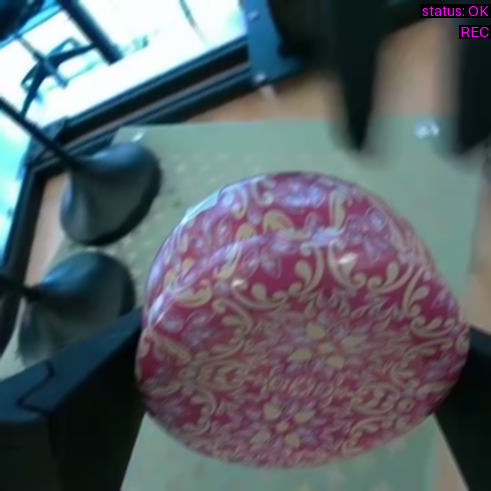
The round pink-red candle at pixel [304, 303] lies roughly 37mm from the fingertips.
